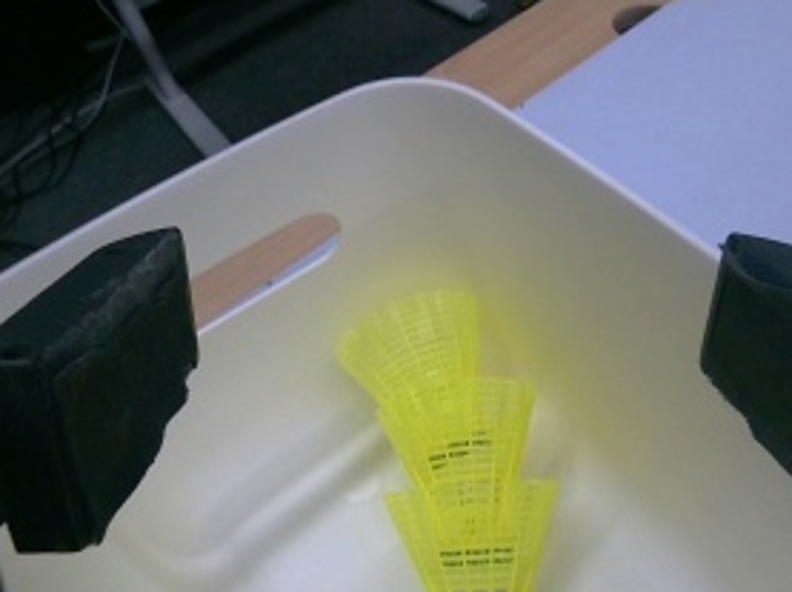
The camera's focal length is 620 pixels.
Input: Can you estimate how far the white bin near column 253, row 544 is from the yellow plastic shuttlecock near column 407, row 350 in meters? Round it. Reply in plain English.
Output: The real-world distance between the yellow plastic shuttlecock near column 407, row 350 and the white bin near column 253, row 544 is approximately 0.10m.
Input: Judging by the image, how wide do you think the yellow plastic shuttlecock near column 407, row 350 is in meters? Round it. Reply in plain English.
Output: A grasp on the yellow plastic shuttlecock near column 407, row 350 requires a jaw opening of about 0.03m.
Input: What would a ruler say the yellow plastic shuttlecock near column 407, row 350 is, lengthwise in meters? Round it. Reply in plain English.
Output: The object referred to as the yellow plastic shuttlecock near column 407, row 350 is roughly 0.06m long.
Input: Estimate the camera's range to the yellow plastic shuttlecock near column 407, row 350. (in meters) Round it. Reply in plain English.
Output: From the lens, the yellow plastic shuttlecock near column 407, row 350 is about 0.25m away.
